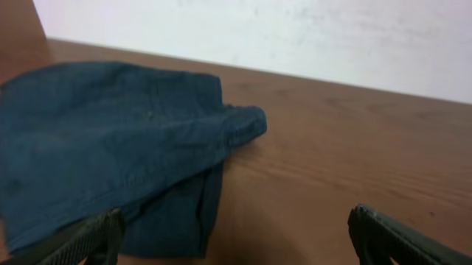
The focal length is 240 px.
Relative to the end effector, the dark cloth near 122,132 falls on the left.
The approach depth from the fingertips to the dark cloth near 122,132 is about 4.8 inches.
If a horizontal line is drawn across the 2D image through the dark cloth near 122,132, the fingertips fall below it.
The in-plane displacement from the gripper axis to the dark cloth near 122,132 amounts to 4.1 inches to the left and 0.8 inches down.
